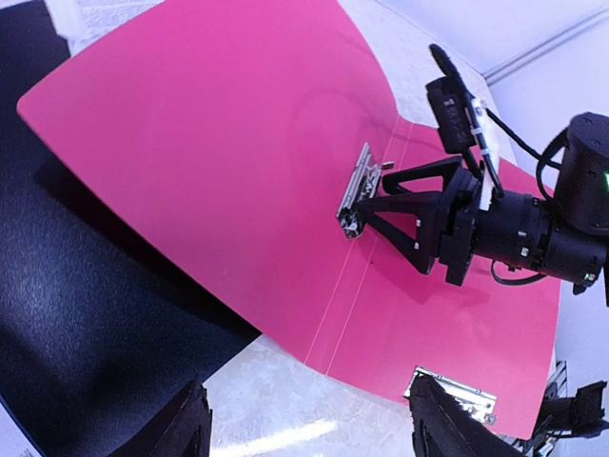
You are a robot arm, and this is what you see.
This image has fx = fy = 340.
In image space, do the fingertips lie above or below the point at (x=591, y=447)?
above
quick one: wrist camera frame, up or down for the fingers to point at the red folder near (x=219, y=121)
up
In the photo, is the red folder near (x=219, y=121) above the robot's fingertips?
yes
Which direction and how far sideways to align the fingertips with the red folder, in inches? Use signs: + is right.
-2.0
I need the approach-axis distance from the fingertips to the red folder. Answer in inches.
5.1
